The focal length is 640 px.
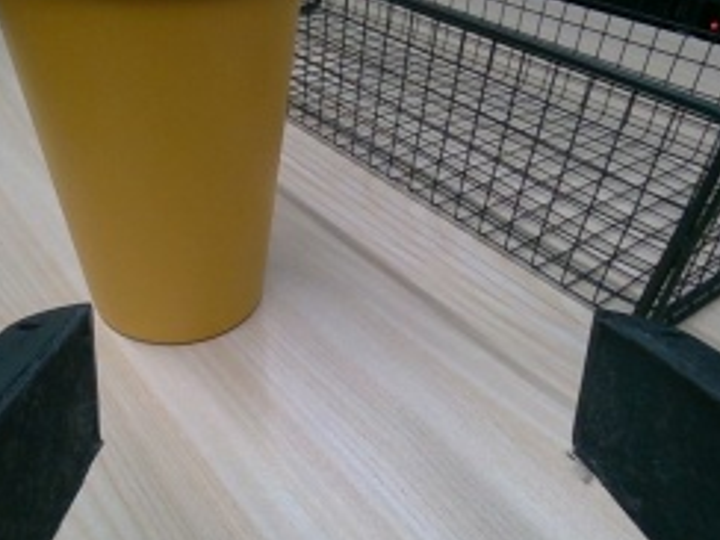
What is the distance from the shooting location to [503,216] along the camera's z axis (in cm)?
27.9

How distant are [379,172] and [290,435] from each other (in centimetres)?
15.6

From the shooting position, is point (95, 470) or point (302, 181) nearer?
point (95, 470)

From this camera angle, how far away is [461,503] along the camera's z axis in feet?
0.544

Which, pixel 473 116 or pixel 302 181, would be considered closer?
pixel 302 181

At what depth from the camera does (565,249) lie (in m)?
0.264

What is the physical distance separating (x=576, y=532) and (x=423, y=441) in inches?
1.70

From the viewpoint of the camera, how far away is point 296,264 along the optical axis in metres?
0.240

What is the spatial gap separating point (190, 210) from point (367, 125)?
19.1cm

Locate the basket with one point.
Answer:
[594,131]

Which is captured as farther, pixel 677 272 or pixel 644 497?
pixel 677 272

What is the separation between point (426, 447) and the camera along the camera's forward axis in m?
0.179

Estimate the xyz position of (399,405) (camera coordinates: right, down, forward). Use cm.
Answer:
(1.1, 4.0, 19.0)

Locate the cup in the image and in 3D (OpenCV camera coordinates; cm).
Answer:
[151, 131], at (-5.0, -3.3, 14.9)

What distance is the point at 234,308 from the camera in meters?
0.202

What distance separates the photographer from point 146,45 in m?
0.135

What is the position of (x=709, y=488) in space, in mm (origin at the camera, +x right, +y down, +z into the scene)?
(39, 25, 77)

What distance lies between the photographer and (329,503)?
0.161m

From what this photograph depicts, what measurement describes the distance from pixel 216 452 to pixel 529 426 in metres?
0.089
